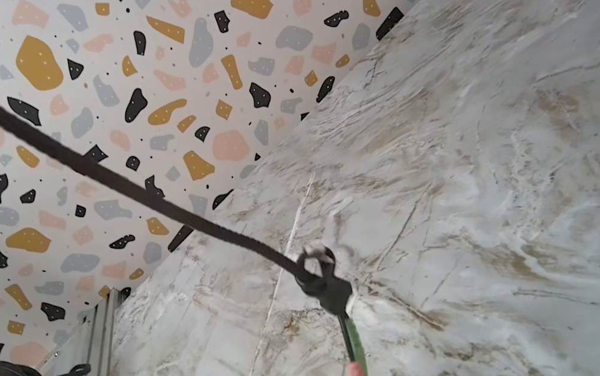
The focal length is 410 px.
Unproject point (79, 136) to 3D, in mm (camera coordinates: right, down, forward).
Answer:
(-342, -71, 624)

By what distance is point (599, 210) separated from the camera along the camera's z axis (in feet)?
0.837

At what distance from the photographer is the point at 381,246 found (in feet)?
1.145

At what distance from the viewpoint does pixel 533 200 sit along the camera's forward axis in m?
0.289

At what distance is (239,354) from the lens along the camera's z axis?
365mm

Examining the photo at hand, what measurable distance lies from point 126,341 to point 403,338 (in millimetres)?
414

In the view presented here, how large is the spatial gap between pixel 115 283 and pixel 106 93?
0.994 feet

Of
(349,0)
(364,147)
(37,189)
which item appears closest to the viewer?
(364,147)

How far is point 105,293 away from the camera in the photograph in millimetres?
692

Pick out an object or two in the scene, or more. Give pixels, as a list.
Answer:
- black cable (23,130)

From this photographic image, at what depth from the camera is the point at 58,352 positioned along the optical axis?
2.113ft

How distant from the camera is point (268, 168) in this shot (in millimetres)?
616

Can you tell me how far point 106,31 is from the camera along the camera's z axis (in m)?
0.607

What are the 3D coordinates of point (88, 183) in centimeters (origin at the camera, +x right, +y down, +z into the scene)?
(-34.3, -0.5, 64.3)

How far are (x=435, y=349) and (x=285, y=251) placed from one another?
209mm

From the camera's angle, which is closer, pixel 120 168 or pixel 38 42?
pixel 38 42

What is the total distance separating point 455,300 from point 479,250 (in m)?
0.040

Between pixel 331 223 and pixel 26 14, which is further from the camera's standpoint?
pixel 26 14
